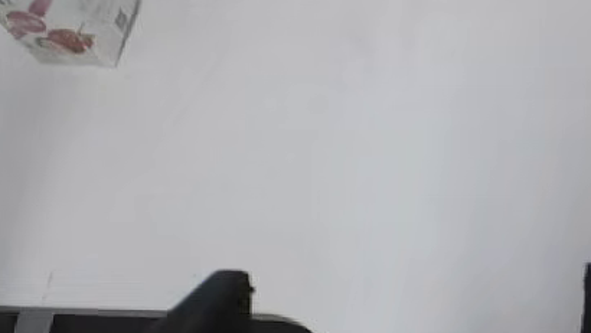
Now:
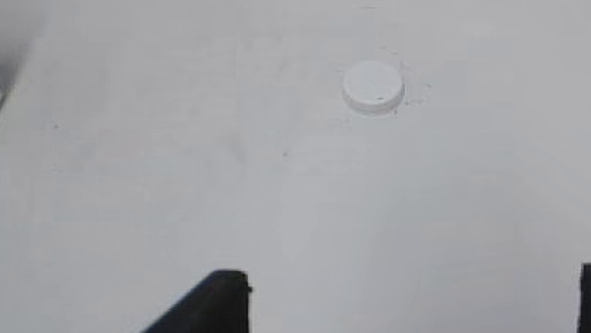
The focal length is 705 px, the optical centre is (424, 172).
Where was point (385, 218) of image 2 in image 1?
[518, 100]
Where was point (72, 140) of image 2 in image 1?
[206, 40]
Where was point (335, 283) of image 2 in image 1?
[471, 171]
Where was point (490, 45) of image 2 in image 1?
out of view
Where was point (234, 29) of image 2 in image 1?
out of view
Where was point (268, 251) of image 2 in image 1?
[403, 142]
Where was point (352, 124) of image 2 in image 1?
[477, 1]
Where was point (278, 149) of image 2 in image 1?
[403, 34]
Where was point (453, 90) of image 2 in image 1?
out of view
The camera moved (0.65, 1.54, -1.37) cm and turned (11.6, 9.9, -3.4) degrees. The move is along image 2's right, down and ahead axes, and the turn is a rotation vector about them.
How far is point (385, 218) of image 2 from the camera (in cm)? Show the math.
In image 1: (518, 100)
Lens distortion: small
Corrected for the turn = (518, 100) rotated by (-11.6, -9.9, 3.4) degrees = (395, 246)
Shift in y = 246 − 218 = 28 px
Pixels from centre = 246 − 172 = 74 px
Depth = (focal length × move down − pixels from centre × move ahead) ÷ shift = (705 × 1.54 − 74 × (-1.37)) ÷ 28 = (1085.7 − (-101.38)) ÷ 28 = 1187.08 ÷ 28 = 42.4 cm
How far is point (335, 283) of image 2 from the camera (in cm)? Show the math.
In image 1: (471, 171)
Lens distortion: small
Corrected for the turn = (471, 171) rotated by (-11.6, -9.9, 3.4) degrees = (344, 315)
Shift in y = 315 − 283 = 32 px
Pixels from centre = 315 − 172 = 143 px
Depth = (focal length × move down − pixels from centre × move ahead) ÷ shift = (705 × 1.54 − 143 × (-1.37)) ÷ 32 = (1085.7 − (-195.91)) ÷ 32 = 1281.61 ÷ 32 = 40.1 cm
